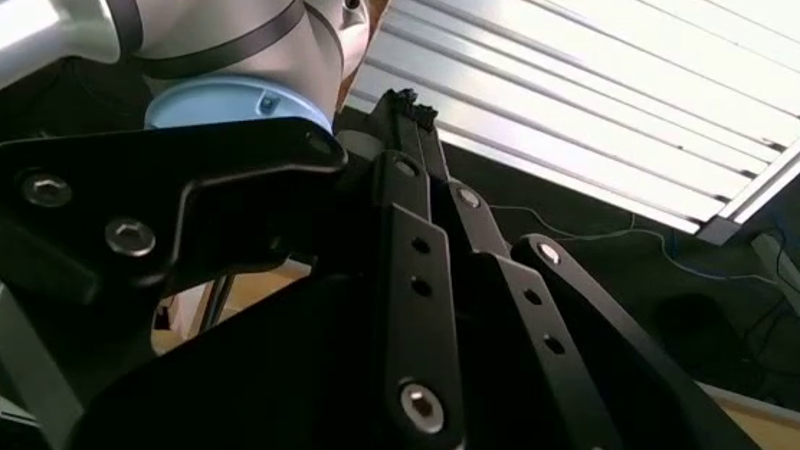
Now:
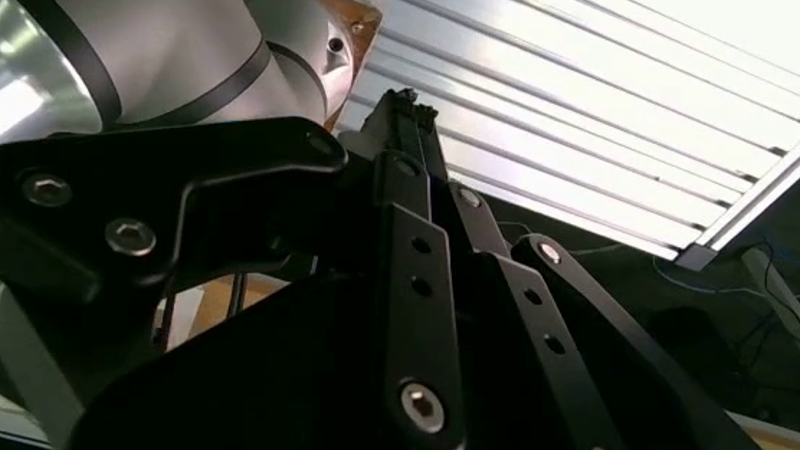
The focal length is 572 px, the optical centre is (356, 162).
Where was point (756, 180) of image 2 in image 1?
[783, 149]
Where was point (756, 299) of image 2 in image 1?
[765, 286]
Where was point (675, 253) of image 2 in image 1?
[696, 226]
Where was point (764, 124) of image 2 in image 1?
[796, 89]
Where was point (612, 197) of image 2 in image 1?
[633, 167]
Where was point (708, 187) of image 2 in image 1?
[733, 157]
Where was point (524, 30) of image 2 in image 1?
out of view
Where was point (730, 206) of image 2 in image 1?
[755, 176]
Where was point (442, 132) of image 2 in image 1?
[454, 98]
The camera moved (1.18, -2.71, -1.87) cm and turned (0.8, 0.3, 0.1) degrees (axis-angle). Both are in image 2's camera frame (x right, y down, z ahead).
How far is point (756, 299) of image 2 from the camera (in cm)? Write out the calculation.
Same point in image 1: (765, 286)
Lens distortion: small
Without the rotation = (765, 286) rotated by (-0.8, -0.3, -0.1) degrees = (762, 293)
Shift in x = 762 - 756 = 6 px, too small to triangulate
Estimated depth: about 190.9 cm
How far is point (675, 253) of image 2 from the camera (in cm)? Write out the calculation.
Same point in image 1: (696, 226)
Lens distortion: small
Without the rotation = (696, 226) rotated by (-0.8, -0.3, -0.1) degrees = (693, 233)
Shift in y = 233 - 253 = -20 px
Pixels from centre = 233 - 162 = 71 px
Depth = (focal length * move down - pixels from centre * move ahead) / shift = (572 * (-2.71) - 71 * (-1.87)) / (-20) = (-1550.12 - (-132.77)) / (-20) = -1417.35 / (-20) = 70.9 cm
